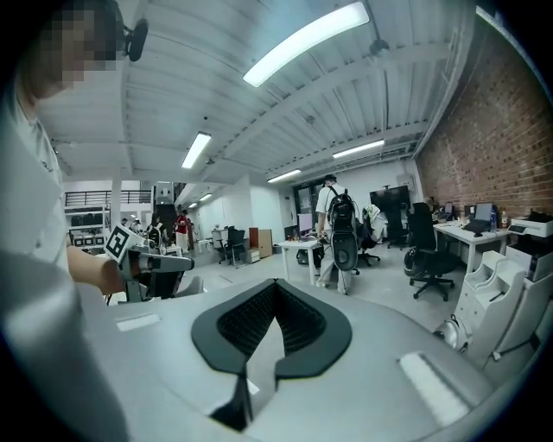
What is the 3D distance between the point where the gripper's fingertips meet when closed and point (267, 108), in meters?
2.382

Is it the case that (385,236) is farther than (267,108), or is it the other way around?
(385,236)

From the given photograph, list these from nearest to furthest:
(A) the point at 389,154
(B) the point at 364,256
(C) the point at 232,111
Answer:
(C) the point at 232,111 < (B) the point at 364,256 < (A) the point at 389,154

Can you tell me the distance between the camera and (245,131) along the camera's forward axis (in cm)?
214.9

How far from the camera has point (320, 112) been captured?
1902 millimetres

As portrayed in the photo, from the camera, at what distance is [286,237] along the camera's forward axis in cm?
232.9

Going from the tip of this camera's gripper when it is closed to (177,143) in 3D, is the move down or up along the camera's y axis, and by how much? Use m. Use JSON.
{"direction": "up", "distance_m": 1.492}

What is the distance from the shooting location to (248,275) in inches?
108.79

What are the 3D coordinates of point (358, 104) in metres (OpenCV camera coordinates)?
(1.378, -1.886, 1.608)

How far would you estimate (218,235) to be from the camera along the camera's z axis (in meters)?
4.831

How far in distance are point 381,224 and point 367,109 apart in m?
2.204

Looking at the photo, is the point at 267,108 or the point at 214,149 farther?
the point at 214,149

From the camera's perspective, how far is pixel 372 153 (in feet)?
10.129

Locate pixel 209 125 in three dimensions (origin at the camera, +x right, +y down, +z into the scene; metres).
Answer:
(-1.168, -1.546, 1.862)

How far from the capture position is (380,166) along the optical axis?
365.9cm

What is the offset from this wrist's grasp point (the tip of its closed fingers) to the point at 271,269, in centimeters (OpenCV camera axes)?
(-12.0, 127.2, 289.7)

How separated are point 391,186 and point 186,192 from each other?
25.329ft

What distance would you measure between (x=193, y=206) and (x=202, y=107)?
15.384ft

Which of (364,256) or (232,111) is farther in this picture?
(364,256)

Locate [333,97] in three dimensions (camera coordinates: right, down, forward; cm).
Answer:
(87.5, -182.6, 154.2)

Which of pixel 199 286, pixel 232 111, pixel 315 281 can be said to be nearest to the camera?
pixel 199 286

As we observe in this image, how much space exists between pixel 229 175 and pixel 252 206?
143.3cm

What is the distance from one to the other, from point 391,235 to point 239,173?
17.934 feet

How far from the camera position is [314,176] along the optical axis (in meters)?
4.894

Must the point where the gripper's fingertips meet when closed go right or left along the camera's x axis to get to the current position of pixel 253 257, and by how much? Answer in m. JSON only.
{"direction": "left", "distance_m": 0.672}

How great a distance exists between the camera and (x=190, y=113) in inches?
58.36

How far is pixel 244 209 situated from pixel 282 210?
1.567 m
